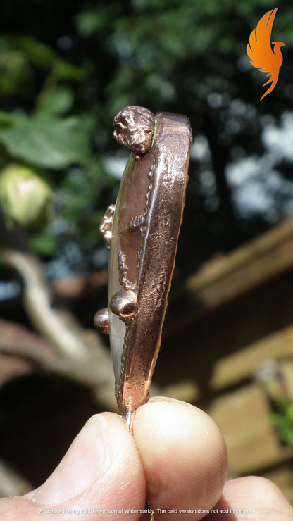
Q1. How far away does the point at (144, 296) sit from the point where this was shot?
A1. Approx. 4.9 inches.

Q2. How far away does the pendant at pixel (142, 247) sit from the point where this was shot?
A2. Approx. 4.8 inches.

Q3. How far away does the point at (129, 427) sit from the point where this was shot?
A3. Approx. 5.1 inches.

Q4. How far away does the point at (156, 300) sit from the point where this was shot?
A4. Approx. 4.9 inches.

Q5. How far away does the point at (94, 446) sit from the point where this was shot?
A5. Approx. 5.1 inches.

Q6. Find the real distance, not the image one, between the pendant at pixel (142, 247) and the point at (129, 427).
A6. Approx. 1.2 inches.

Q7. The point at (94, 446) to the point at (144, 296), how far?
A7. Approx. 1.1 inches.

